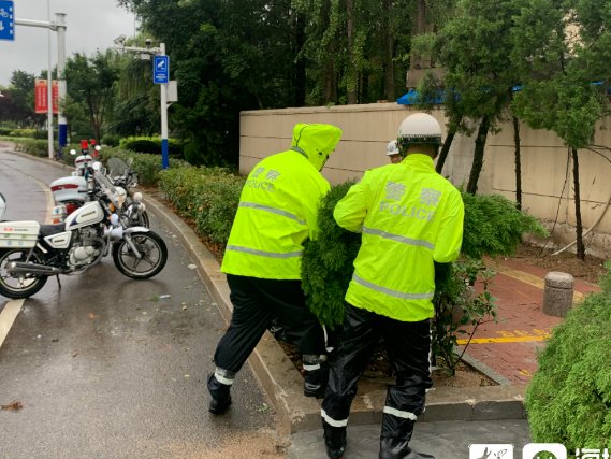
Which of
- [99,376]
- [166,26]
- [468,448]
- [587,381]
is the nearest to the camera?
[587,381]

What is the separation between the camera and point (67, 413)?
13.2 ft

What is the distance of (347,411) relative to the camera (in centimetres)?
325

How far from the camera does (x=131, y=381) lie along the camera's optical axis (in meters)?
4.55

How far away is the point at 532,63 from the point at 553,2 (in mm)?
817

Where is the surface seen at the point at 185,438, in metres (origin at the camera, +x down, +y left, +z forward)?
(1.22, 0.71, 3.73)

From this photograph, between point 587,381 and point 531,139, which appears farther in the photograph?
point 531,139

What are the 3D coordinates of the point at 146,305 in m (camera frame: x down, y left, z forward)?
(0.78, 1.64, 6.47)

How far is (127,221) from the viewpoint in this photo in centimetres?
766

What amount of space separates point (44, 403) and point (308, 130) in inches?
98.3

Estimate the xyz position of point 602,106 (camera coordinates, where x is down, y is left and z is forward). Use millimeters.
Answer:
(-1432, -3473, 7268)

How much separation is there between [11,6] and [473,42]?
1630cm

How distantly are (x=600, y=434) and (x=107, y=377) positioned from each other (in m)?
3.52

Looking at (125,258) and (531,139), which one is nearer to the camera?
(125,258)

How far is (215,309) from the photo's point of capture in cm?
643

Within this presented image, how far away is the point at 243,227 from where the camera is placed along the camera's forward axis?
3.76 metres

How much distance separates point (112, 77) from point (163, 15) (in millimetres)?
13028

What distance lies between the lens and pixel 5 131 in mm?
68688

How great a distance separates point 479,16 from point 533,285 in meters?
3.62

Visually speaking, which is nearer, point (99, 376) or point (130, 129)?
point (99, 376)

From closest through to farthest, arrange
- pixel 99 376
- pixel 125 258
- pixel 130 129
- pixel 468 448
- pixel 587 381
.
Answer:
pixel 587 381
pixel 468 448
pixel 99 376
pixel 125 258
pixel 130 129

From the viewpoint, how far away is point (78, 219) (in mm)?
6854

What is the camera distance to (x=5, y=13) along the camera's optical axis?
62.4 ft
